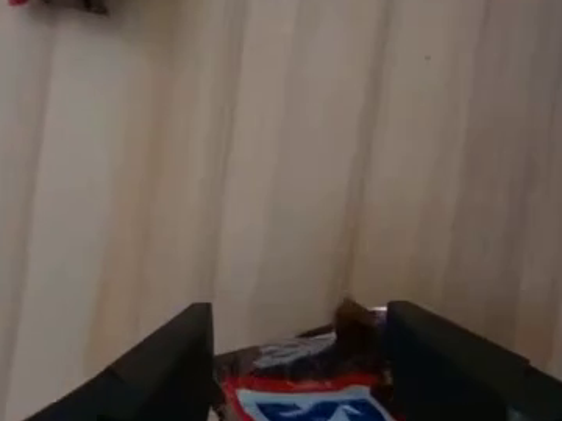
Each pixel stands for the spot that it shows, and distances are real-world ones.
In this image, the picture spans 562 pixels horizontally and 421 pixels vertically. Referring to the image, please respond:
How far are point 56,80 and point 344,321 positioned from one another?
10.6cm

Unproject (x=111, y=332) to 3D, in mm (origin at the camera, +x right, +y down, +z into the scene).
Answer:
(-47, 34, 136)

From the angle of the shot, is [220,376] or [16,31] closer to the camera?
[220,376]

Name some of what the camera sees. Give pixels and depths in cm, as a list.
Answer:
- brown-wrapped candy (302, 406): 10.8 cm

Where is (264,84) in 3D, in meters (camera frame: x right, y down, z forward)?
(-0.005, -0.033, 0.136)

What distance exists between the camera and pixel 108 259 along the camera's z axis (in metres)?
0.138

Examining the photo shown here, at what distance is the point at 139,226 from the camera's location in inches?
5.41

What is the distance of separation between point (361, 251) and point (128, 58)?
0.084m

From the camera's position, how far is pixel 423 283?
125 mm

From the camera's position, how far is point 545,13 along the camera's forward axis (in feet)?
0.417

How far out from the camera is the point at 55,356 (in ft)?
0.451

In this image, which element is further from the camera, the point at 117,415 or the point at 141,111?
the point at 141,111

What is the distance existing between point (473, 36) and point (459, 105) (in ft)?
0.057

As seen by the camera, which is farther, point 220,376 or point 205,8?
point 205,8

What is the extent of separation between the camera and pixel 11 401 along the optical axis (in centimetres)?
13.8

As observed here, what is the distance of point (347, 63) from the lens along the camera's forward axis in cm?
13.3

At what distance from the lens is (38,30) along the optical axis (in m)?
0.148
